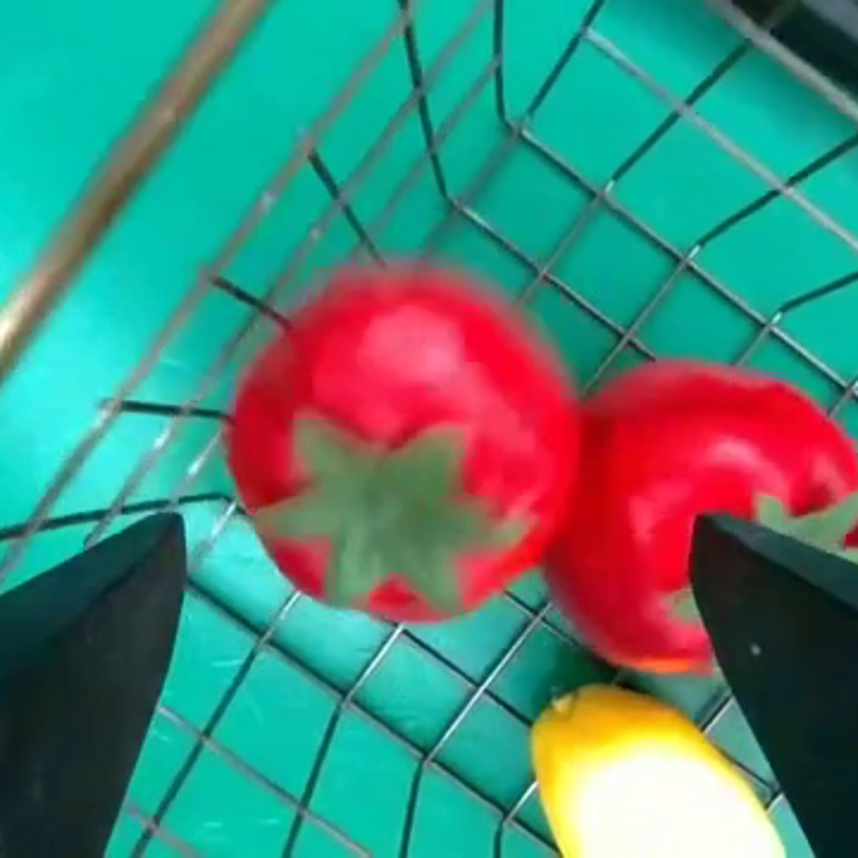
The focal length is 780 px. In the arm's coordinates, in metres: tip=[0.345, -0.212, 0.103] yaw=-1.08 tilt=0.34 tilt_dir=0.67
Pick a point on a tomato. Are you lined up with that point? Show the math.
Tomato: pixel (401, 449)
Spot straight below the gripper: (458, 533)
Offset right in the image: about -0.009 m
Offset up in the image: about 0.014 m
Image right, in the arm's axes = (cos(yaw), sin(yaw)) = (cos(-1.08), sin(-1.08)) = (0.471, -0.882)
Image up, in the arm's axes = (-sin(yaw), cos(yaw)) = (0.882, 0.471)
Move = offset right * image right + offset up * image up = -0.009 * (0.471, -0.882) + 0.014 * (0.882, 0.471) = (0.008, 0.015) m
New position = tip + move = (0.345, -0.212) + (0.008, 0.015) = (0.353, -0.197) m
Distance to move = sqrt(0.008^2 + 0.015^2) = 0.017 m
Lined up (within 0.02 m)? 0.017 < 0.02, so yes
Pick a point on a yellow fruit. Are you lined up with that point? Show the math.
Yellow fruit: pixel (644, 794)
Spot straight below the gripper: (458, 533)
Offset right in the image: about 0.044 m
Offset up in the image: about -0.067 m
Image right, in the arm's axes = (cos(yaw), sin(yaw)) = (cos(-1.08), sin(-1.08)) = (0.471, -0.882)
Image up, in the arm's axes = (-sin(yaw), cos(yaw)) = (0.882, 0.471)
Move = offset right * image right + offset up * image up = 0.044 * (0.471, -0.882) + (-0.067) * (0.882, 0.471) = (-0.038, -0.070) m
New position = tip + move = (0.345, -0.212) + (-0.038, -0.070) = (0.307, -0.282) m
Distance to move = sqrt((-0.038)^2 + (-0.070)^2) = 0.080 m
Lined up (within 0.02 m)? 0.080 >= 0.02, so no
